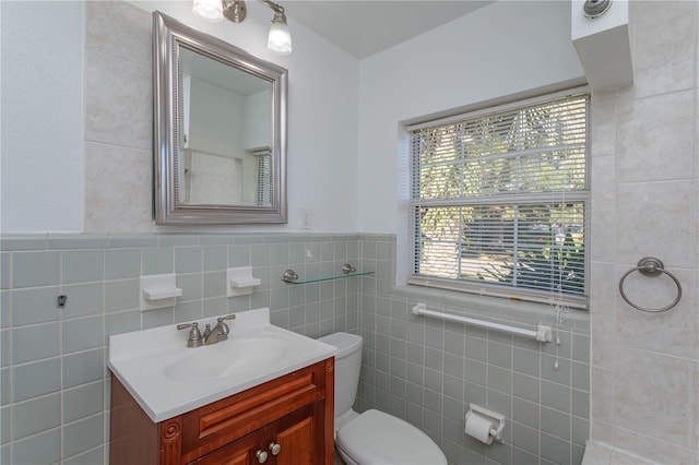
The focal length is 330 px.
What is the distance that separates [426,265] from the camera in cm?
201

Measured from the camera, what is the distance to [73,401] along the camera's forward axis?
3.59 ft

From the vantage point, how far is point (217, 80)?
147 centimetres

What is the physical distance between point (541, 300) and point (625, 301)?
33 cm

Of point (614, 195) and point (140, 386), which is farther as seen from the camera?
point (614, 195)

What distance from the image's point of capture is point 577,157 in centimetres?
149

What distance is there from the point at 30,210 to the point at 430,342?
5.85 feet

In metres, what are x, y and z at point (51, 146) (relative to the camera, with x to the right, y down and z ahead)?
(-0.96, -0.28, 1.07)

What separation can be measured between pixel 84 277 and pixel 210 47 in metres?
1.03

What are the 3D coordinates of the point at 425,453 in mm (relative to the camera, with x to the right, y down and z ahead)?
(325, 947, 1416)

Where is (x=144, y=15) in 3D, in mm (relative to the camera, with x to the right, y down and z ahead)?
(-773, -819, 1249)

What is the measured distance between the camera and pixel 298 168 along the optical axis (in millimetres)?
1818

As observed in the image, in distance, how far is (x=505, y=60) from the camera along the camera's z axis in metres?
1.60

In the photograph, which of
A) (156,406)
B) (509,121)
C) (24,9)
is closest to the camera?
(156,406)

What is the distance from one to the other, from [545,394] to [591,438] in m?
0.20

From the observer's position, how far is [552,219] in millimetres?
1549

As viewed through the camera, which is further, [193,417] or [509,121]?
[509,121]

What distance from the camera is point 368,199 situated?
2.13 meters

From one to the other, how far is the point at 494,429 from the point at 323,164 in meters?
1.63

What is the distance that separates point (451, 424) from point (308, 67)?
6.88ft

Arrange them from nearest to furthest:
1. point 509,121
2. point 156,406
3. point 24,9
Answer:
1. point 156,406
2. point 24,9
3. point 509,121

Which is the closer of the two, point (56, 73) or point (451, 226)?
point (56, 73)

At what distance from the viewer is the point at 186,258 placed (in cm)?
135
